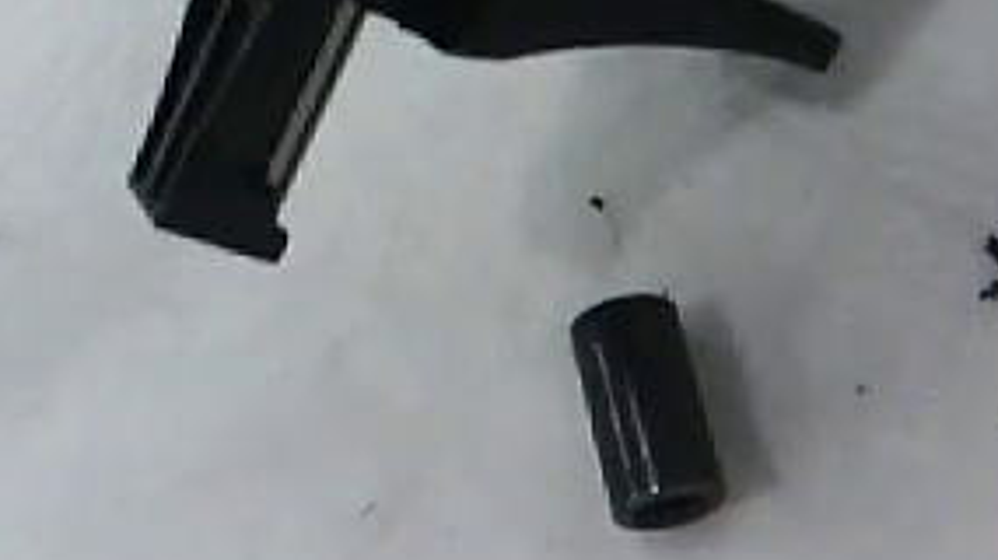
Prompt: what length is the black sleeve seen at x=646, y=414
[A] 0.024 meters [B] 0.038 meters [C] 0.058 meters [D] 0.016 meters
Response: [B] 0.038 meters

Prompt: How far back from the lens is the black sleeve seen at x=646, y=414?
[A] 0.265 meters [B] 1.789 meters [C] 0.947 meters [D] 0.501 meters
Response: [A] 0.265 meters

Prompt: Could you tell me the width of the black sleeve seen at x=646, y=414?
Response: 0.018 meters.

